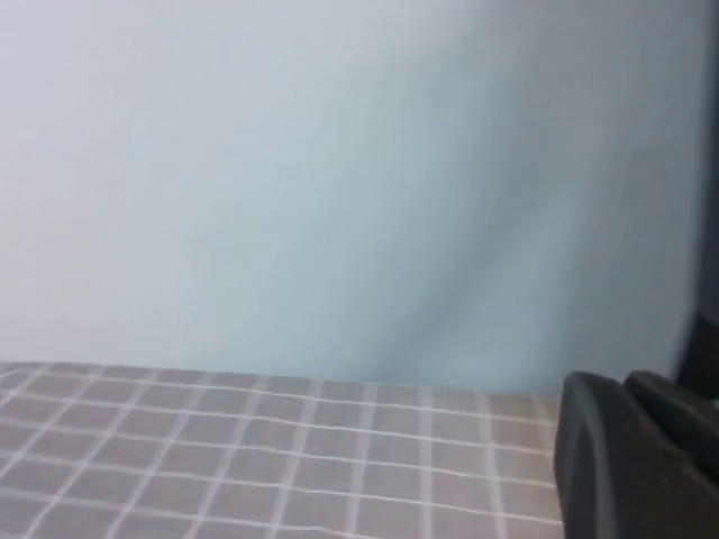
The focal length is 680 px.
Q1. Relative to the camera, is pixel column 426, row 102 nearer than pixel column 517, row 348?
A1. yes

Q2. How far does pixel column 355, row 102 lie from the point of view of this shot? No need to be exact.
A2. 50cm

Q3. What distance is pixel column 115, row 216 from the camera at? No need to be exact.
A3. 56cm

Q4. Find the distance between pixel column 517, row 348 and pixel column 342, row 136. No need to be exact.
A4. 23cm

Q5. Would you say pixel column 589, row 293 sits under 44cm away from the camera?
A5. no

